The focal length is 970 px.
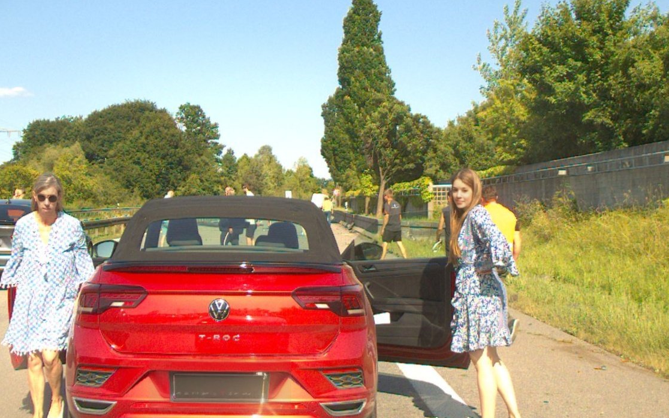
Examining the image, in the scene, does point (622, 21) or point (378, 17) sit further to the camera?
point (378, 17)

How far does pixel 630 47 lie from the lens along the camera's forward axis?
27.5 metres

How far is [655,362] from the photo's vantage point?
31.1 ft

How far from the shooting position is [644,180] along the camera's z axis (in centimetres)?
2286

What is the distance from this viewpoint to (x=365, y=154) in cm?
5287

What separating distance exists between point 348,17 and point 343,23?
54 centimetres

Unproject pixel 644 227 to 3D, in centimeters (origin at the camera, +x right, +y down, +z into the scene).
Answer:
(633, 35, 2018)

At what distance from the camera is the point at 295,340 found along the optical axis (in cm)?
506

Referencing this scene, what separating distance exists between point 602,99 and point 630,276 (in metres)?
13.5

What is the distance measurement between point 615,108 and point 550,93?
7.53 ft

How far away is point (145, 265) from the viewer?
201 inches

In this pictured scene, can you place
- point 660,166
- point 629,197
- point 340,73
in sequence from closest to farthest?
point 660,166 → point 629,197 → point 340,73

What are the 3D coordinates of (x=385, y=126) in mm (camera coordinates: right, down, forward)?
(2777, -4300, 52628)

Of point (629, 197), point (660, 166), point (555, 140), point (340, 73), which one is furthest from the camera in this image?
point (340, 73)

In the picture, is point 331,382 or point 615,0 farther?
point 615,0

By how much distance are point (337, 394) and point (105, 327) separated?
1265mm

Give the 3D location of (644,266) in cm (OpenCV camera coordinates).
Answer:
(550, 98, 1751)

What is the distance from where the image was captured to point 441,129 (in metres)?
53.3

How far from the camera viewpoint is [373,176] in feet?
210

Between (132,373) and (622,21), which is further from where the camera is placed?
(622,21)

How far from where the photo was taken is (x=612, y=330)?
11082 mm

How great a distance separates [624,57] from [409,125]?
24.2 m

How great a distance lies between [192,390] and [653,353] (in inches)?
250
